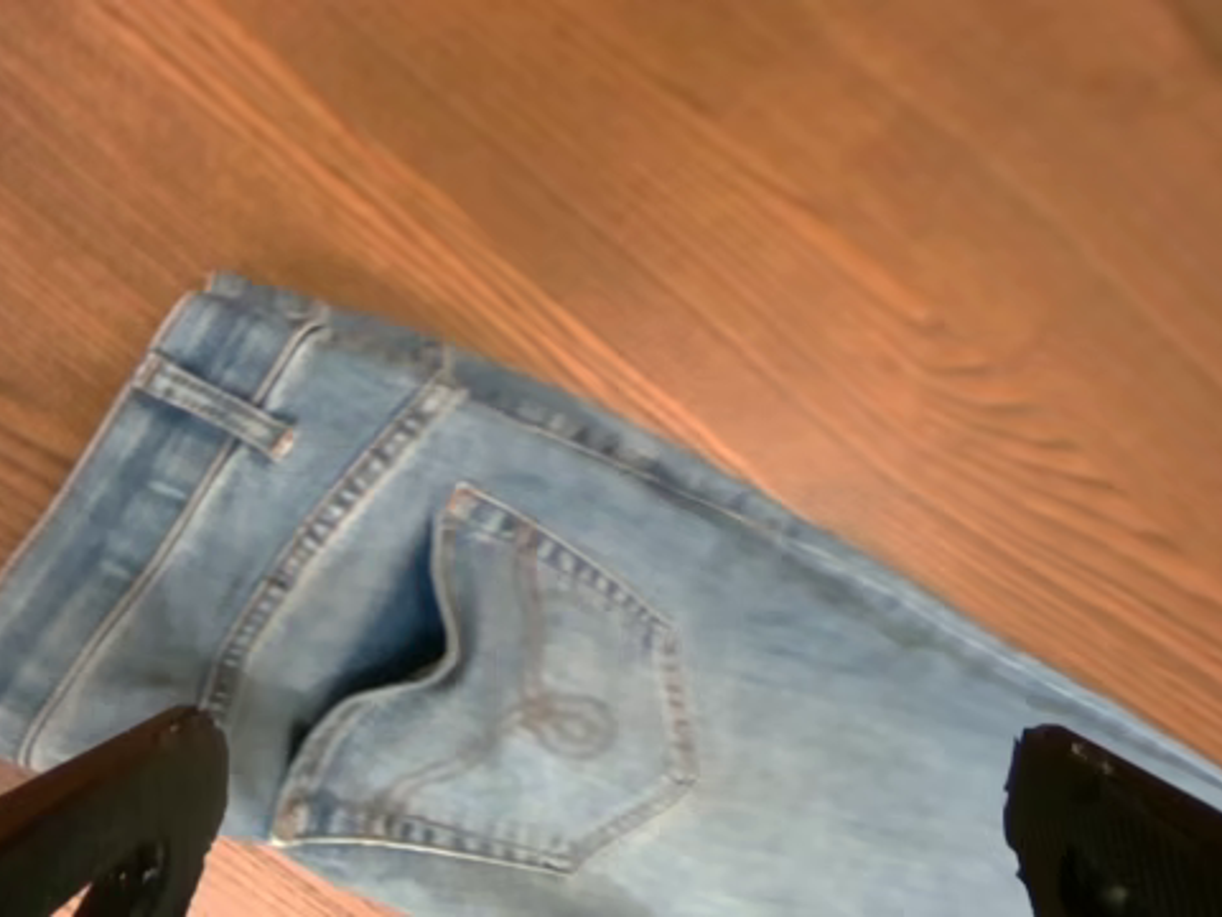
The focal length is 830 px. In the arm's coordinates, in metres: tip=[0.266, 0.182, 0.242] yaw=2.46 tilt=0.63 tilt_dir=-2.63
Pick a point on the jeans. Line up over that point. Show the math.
Jeans: pixel (581, 699)
Spot straight below the gripper: (457, 612)
Error right in the picture ≈ 0.052 m
Error up in the picture ≈ -0.035 m
Picture right, in the arm's axes = (cos(yaw), sin(yaw)) = (cos(2.46), sin(2.46)) = (-0.777, 0.630)
Picture up, in the arm's axes = (-sin(yaw), cos(yaw)) = (-0.630, -0.777)
Move = error right × picture right + error up × picture up = 0.052 × (-0.777, 0.630) + (-0.035) × (-0.630, -0.777) = (-0.018, 0.060) m
Goal = tip + move = (0.266, 0.182) + (-0.018, 0.060) = (0.248, 0.242) m
Distance to move = √((-0.018)² + 0.060²) = 0.063 m
Lined up before moving (within 0.02 m)? 0.063 ≥ 0.02, so no
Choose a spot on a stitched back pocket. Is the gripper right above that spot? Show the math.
Stitched back pocket: pixel (502, 760)
Spot straight below the gripper: (457, 612)
Error right in the picture ≈ 0.020 m
Error up in the picture ≈ -0.058 m
Picture right, in the arm's axes = (cos(yaw), sin(yaw)) = (cos(2.46), sin(2.46)) = (-0.777, 0.630)
Picture up, in the arm's axes = (-sin(yaw), cos(yaw)) = (-0.630, -0.777)
Move = error right × picture right + error up × picture up = 0.020 × (-0.777, 0.630) + (-0.058) × (-0.630, -0.777) = (0.021, 0.058) m
Goal = tip + move = (0.266, 0.182) + (0.021, 0.058) = (0.287, 0.240) m
Distance to move = √(0.021² + 0.058²) = 0.062 m
Lined up (within 0.02 m)? 0.062 ≥ 0.02, so no
